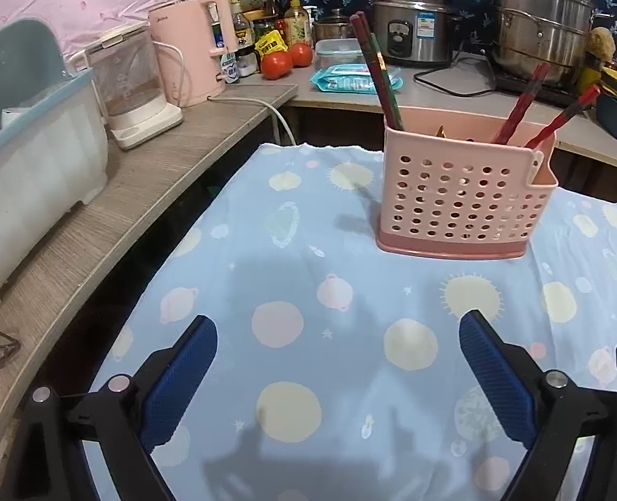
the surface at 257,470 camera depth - 8in
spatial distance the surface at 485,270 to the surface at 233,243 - 11in
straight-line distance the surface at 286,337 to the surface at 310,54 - 32in
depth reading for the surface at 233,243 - 14in
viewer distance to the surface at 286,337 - 11in
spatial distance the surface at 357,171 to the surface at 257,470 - 15in
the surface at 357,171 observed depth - 17in
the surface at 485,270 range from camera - 12in
